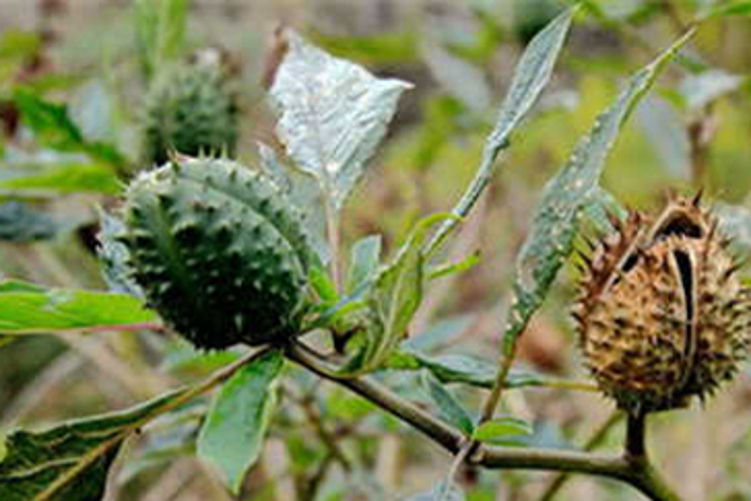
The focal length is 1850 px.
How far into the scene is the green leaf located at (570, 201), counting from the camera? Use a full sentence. The range from the camera to the green leaf located at (570, 201) is 306 millimetres.
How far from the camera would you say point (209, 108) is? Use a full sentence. From the lens, point (209, 108) is about 459 millimetres away.
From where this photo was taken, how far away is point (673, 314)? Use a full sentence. The distance from the camera to point (673, 314) is 323 millimetres.
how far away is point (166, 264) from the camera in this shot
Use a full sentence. From where the picture was taken, point (166, 264) is about 302 millimetres away.
